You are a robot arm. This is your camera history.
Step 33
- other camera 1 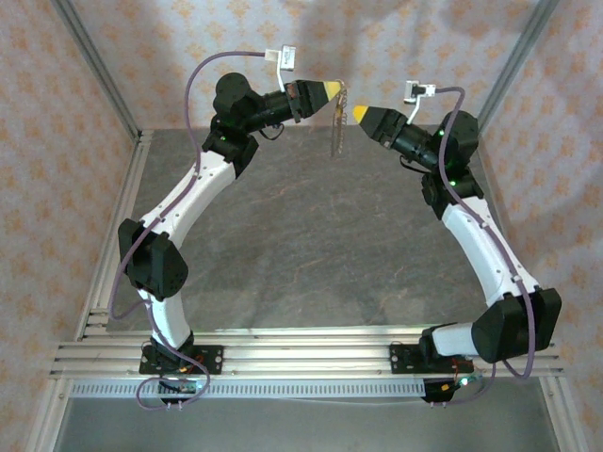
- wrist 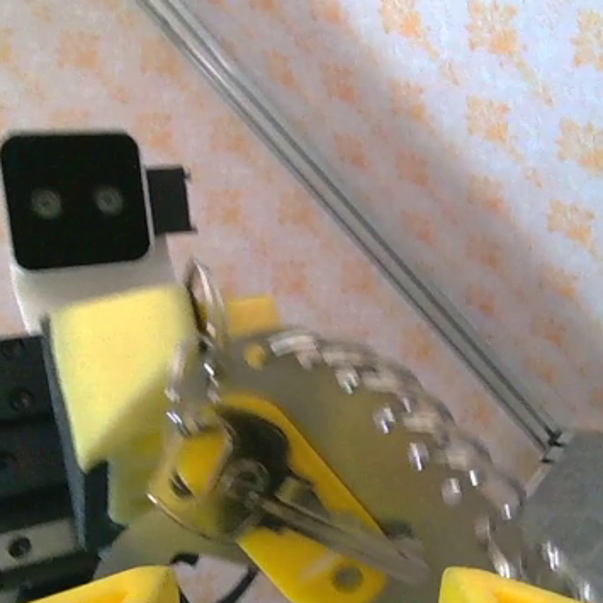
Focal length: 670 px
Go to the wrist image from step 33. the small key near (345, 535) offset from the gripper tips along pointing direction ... 23 mm
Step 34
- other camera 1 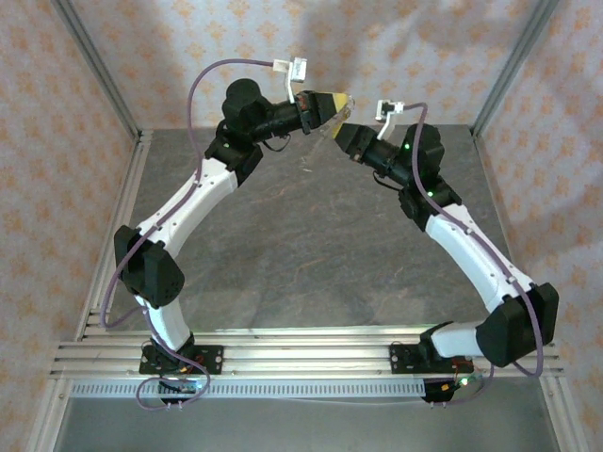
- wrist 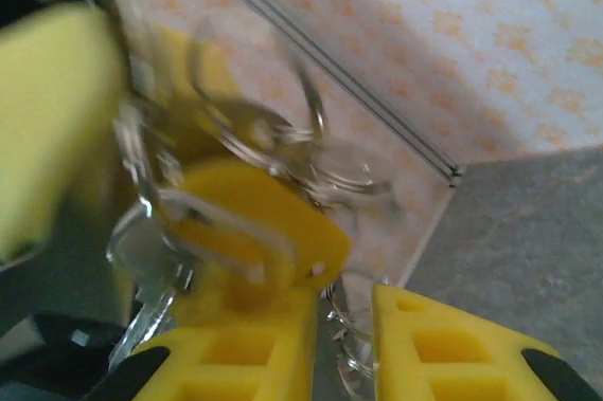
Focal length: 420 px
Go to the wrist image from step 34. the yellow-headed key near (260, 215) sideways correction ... 15 mm left
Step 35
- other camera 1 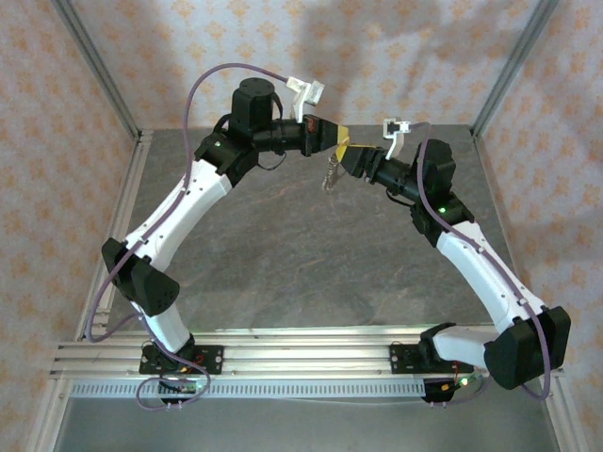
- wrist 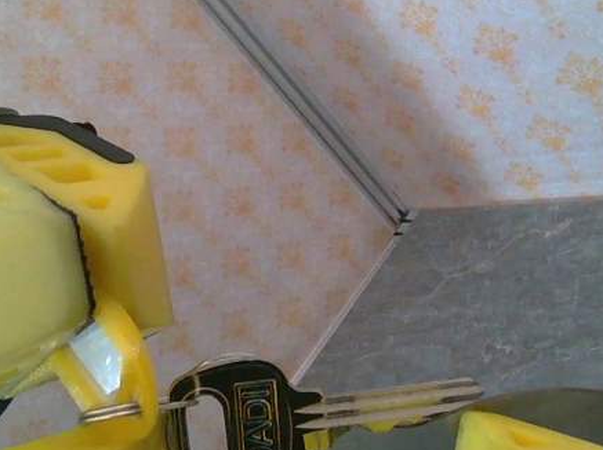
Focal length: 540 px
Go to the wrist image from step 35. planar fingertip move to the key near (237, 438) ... 14 mm left, 6 mm down
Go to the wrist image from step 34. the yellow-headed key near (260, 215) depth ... 73 mm
